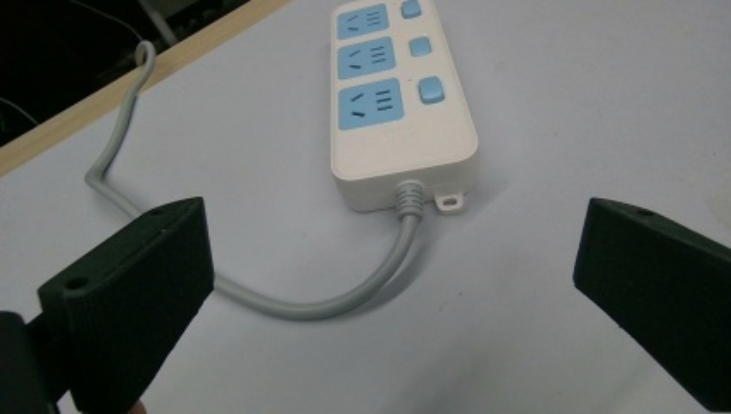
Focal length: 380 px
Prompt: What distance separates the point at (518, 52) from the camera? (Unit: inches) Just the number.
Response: 9.4

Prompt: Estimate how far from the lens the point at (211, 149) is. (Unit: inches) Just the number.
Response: 10.1

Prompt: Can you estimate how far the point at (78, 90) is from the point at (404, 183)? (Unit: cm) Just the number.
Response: 158.7

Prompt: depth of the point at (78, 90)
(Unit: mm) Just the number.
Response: 1311

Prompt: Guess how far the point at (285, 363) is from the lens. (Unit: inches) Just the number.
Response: 6.4

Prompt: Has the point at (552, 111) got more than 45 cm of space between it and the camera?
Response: No.

